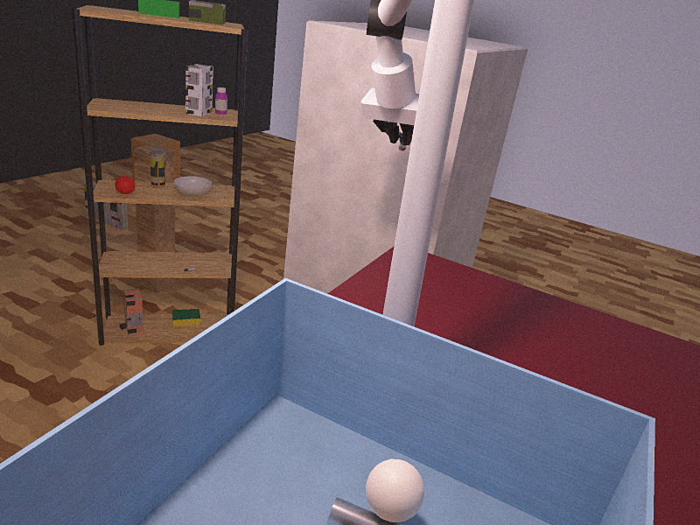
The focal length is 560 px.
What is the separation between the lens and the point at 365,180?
4.397ft

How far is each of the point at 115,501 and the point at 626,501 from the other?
0.442m

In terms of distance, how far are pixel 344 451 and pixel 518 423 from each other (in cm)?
20.2

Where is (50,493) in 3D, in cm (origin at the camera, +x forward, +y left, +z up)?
(41.5, 22.2, -17.1)

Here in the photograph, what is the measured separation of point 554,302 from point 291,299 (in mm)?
613

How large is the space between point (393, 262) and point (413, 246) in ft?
0.113

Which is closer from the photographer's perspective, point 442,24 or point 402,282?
point 442,24

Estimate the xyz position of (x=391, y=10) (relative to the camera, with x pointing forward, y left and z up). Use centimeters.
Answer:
(80.6, -6.0, 36.2)

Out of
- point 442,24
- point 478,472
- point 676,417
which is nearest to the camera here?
point 442,24

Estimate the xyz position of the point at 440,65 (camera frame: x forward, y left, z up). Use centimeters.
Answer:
(58.0, -9.4, 20.4)

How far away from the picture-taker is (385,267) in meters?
1.102

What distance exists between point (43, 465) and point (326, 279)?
3.652ft

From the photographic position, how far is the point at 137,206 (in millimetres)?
2523

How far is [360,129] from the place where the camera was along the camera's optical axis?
4.268 feet

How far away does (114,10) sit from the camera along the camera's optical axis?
1860 millimetres

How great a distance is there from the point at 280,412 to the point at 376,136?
30.56 inches

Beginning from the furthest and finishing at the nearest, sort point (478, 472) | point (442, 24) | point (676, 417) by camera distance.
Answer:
1. point (676, 417)
2. point (478, 472)
3. point (442, 24)

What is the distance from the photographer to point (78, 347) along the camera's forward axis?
2.232m

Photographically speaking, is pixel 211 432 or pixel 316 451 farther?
pixel 316 451

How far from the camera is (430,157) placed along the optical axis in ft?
1.990

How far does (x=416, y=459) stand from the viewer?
2.126 feet

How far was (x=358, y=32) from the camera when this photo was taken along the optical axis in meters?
1.227
